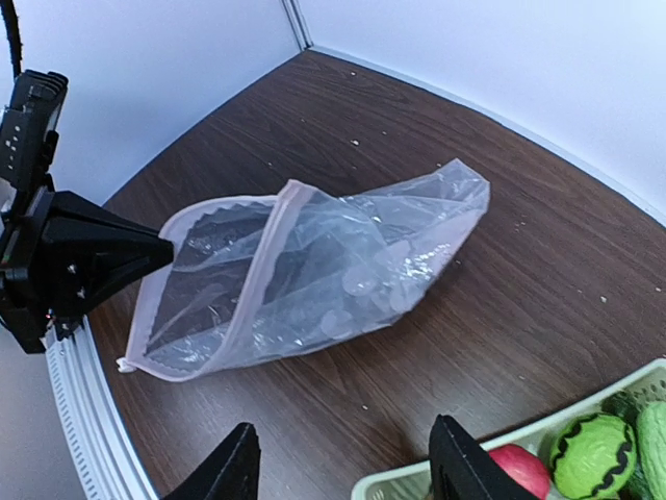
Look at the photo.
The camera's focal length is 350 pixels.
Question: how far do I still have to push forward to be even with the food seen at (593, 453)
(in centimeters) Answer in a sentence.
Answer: Moving straight along its axis, the tool tip reaches the level of the food seen at (593, 453) after 4.8 cm.

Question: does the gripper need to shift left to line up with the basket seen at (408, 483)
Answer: No

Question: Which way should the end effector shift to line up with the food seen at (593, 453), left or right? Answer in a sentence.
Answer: The side of the gripper that the food seen at (593, 453) is on is the right.

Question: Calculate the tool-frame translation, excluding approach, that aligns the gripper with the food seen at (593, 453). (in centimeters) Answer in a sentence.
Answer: To center the food seen at (593, 453) on the tool axis, the gripper moves 19.4 cm to the right and 13.2 cm down.

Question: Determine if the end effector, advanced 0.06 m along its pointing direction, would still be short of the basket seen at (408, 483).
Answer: Yes

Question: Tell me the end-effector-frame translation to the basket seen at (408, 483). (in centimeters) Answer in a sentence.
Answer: In the gripper frame, the offset from the fingertips to the basket seen at (408, 483) is 6.4 cm to the right, 22.8 cm down and 10.3 cm forward.

